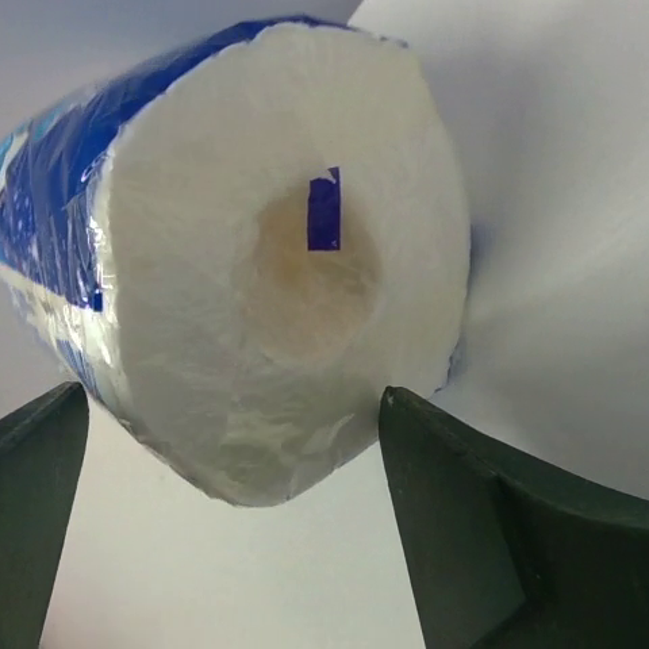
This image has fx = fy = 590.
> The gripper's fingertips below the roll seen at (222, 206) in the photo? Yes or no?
yes
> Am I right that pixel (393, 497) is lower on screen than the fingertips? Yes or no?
yes
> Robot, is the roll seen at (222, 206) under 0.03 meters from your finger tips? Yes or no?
no
